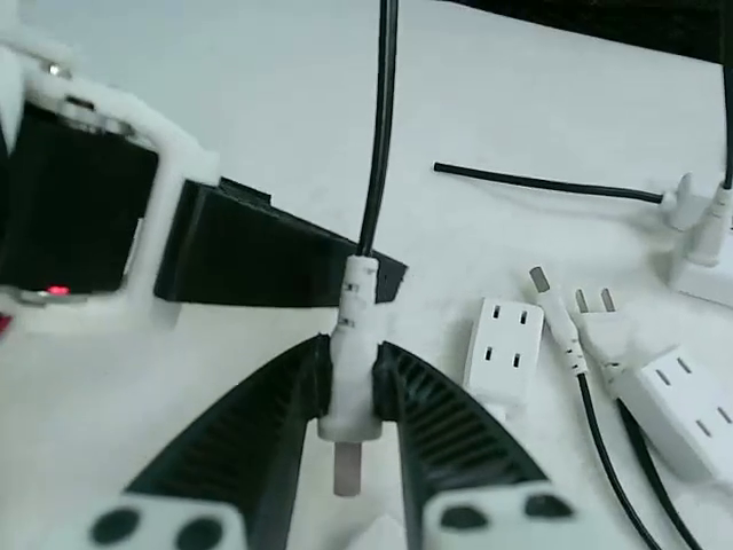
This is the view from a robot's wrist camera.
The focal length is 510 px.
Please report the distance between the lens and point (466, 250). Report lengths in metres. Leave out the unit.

0.282

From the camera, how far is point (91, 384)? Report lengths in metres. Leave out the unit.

0.248

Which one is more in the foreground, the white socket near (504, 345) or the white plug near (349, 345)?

white plug

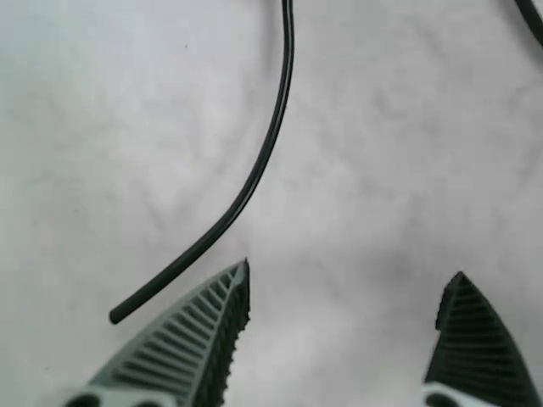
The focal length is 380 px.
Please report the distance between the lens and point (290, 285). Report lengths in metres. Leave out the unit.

0.150

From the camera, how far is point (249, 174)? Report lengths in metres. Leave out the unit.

0.147

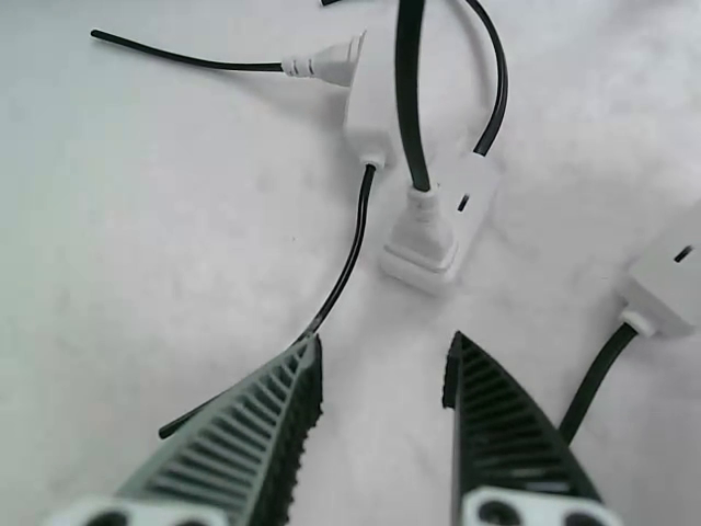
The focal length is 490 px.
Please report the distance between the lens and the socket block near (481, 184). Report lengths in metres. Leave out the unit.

0.193

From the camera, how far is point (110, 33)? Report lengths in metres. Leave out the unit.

0.280

